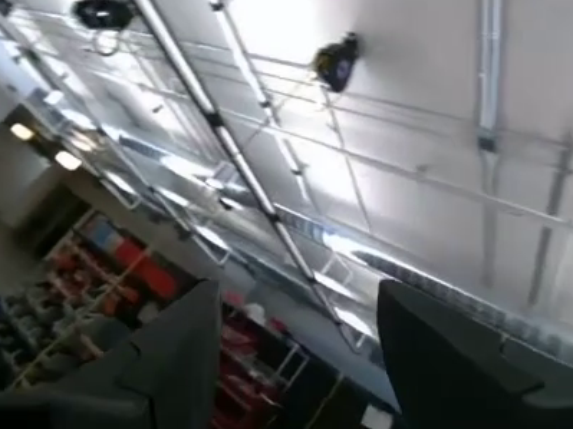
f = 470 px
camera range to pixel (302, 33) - 183.2 centimeters
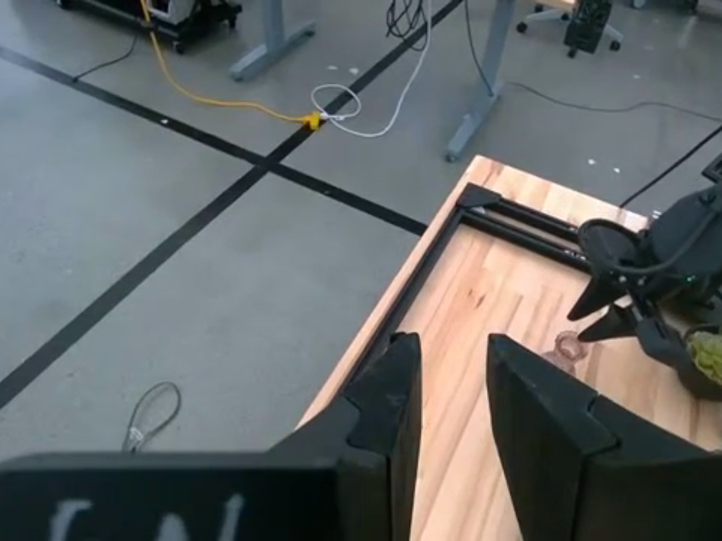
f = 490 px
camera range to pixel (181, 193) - 205.1 centimeters
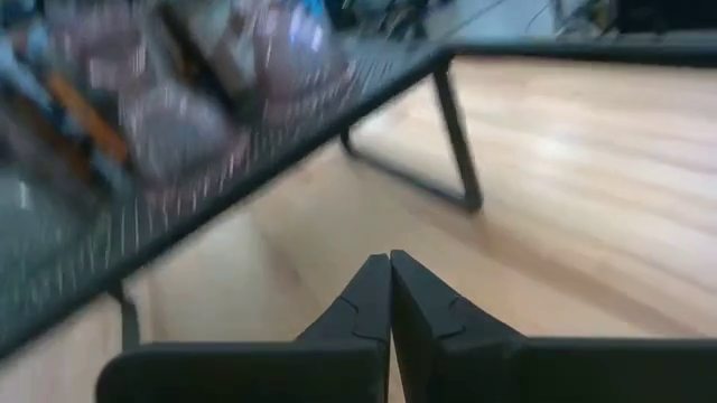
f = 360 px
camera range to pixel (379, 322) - 6.4 centimeters
